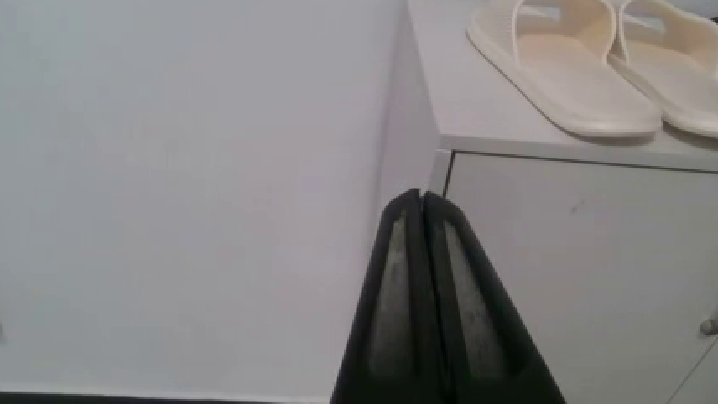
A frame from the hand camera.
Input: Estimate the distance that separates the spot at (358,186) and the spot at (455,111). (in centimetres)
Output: 37.1
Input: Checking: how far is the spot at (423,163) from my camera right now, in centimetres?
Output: 38.0
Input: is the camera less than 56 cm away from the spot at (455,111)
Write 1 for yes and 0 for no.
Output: 1
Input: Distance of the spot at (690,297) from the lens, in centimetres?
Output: 43.2
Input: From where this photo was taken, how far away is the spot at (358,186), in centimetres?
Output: 72.4
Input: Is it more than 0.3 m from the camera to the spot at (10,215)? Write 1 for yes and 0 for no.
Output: 1
